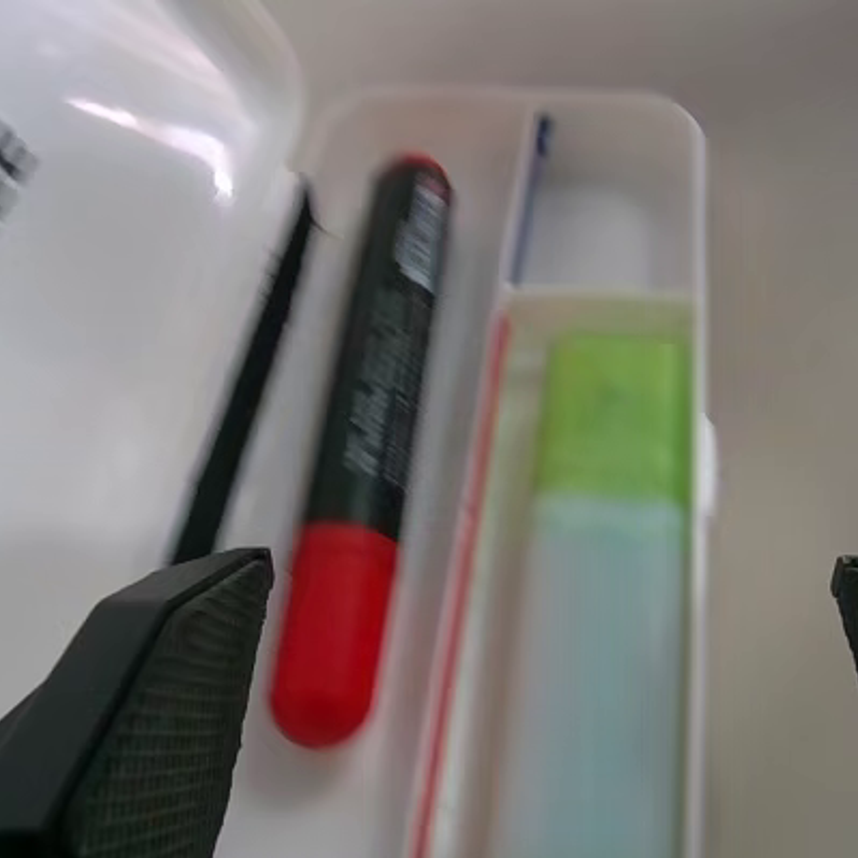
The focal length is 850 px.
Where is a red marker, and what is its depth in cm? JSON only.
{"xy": [349, 542], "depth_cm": 13.9}
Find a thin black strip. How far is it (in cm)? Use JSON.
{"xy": [209, 499], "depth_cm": 14.6}
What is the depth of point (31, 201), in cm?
13.3
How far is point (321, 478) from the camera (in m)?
0.14
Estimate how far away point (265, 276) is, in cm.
16.9
